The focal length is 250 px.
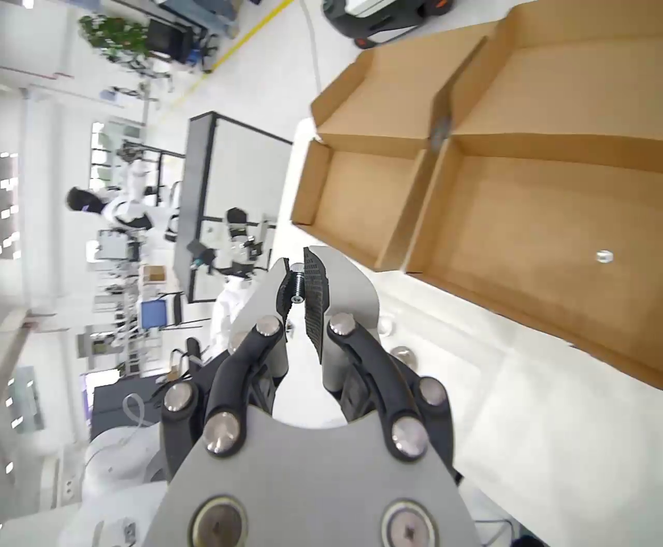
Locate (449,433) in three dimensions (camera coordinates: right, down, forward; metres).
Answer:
(0.034, 0.043, 0.061)

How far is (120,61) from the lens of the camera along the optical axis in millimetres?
3875

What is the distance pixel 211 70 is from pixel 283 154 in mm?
3787

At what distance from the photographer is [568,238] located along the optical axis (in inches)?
11.24

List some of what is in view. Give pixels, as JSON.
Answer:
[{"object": "screw", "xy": [297, 286]}]

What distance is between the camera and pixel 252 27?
2625mm

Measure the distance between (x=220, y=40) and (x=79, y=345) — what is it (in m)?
5.673

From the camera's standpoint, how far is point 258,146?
948 mm

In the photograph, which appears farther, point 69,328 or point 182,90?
point 69,328

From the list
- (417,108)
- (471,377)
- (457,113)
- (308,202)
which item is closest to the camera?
(457,113)

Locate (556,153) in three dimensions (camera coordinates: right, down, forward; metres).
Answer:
(0.295, -0.139, 0.277)

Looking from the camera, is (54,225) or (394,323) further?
(54,225)

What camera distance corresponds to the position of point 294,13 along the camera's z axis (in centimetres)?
198.3

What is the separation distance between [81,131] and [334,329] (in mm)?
6460

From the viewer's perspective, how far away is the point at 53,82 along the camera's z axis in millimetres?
3755

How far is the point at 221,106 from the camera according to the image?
10.510 ft

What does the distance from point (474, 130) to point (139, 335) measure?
18.071ft

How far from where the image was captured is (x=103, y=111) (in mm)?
4355
